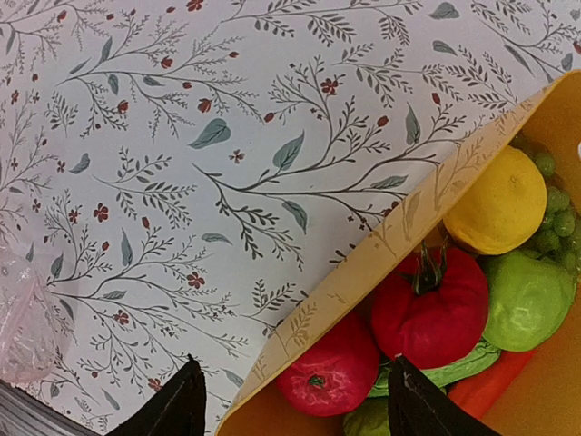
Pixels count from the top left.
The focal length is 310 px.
Tell me the sideways distance I'd have to cover to line up with the yellow basket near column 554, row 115. Use cm.
Answer: right by 18.2 cm
I need the approach-axis distance from the fingertips to the tomato near column 329, row 381. Use cm.
Answer: around 4.3 cm
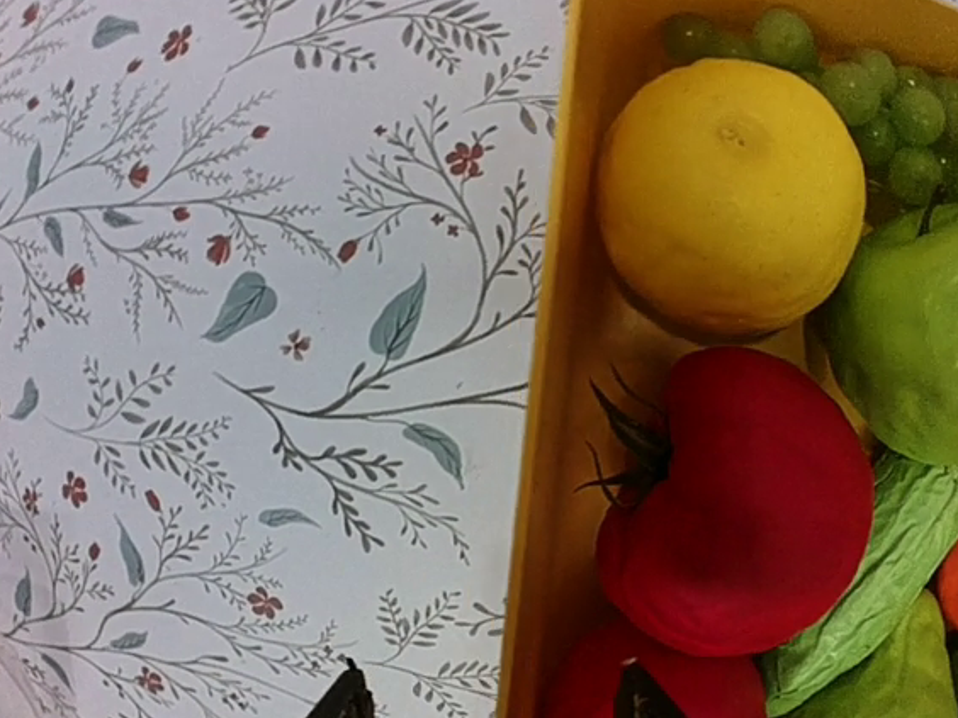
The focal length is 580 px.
Tell me the sideways distance I'd have to cover to line up with the yellow basket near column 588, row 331. Use cm.
Answer: right by 3.0 cm
I need the approach-axis distance from the fingertips to the yellow basket. Use cm.
Answer: around 9.7 cm
